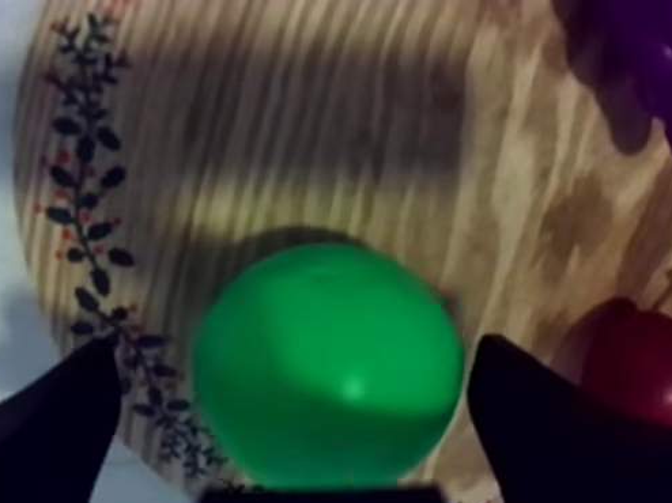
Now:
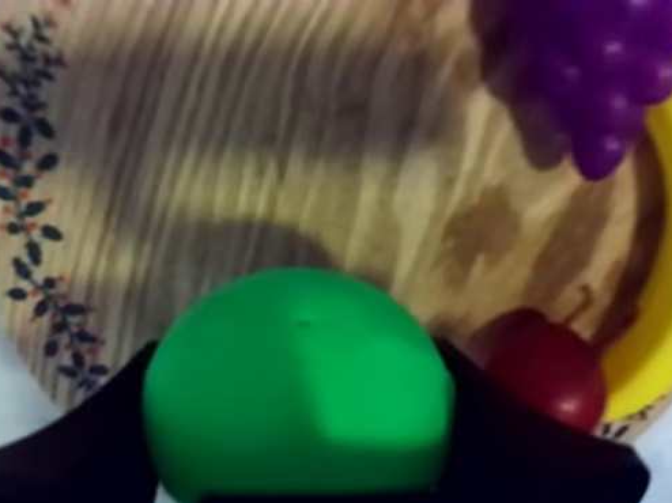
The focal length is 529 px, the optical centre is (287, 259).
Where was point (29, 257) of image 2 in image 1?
[94, 287]
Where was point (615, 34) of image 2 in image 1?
out of view
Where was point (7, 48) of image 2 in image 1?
[61, 51]
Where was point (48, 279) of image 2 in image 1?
[118, 310]
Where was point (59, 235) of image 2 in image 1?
[129, 259]
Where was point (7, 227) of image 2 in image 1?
[68, 254]
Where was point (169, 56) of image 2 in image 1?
[247, 52]
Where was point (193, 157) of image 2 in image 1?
[280, 159]
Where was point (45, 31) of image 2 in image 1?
[104, 31]
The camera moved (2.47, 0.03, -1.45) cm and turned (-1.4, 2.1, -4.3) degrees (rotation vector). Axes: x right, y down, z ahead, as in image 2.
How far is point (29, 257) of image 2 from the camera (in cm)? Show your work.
Match in image 1: (94, 287)
Lens distortion: too large to triangulate
Depth ≈ 16.9 cm
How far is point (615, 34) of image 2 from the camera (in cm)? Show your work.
Match in image 1: out of view, so can't triangulate
Depth ≈ 11.0 cm
